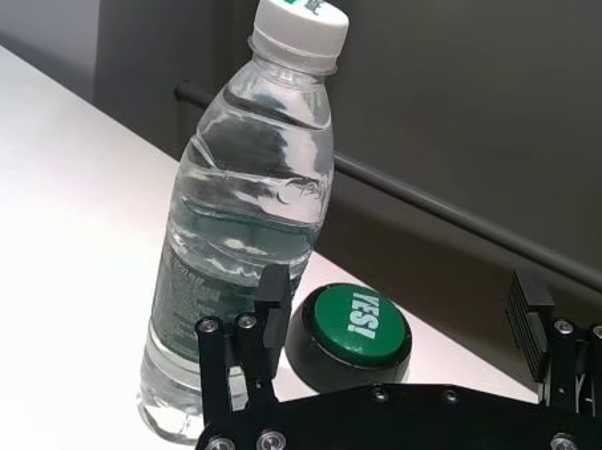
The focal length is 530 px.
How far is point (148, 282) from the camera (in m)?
0.346
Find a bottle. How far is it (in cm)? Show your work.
Pixel: (235, 239)
Endpoints: (172, 197), (317, 240)
Size in pixels = √((317 - 172)² + (240 - 197)²) = 151 px
Actual size ≈ 5.9 cm
Depth = focal length · actual size / size in pixels = 530 · 5.9 / 151 = 20.7 cm
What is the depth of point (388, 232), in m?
0.907
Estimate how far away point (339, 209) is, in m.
0.926
